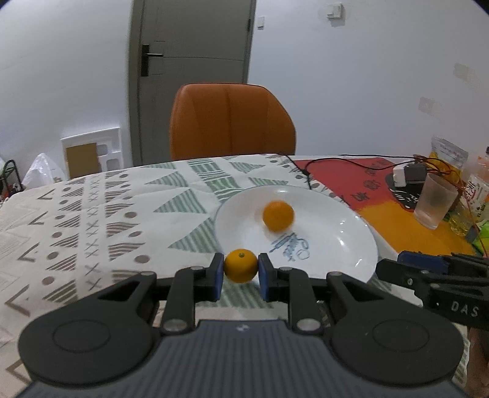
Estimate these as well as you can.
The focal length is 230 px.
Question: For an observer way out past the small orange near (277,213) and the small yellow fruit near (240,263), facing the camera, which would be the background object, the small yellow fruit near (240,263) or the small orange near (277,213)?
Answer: the small yellow fruit

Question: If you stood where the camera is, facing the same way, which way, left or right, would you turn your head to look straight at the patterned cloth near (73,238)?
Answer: left

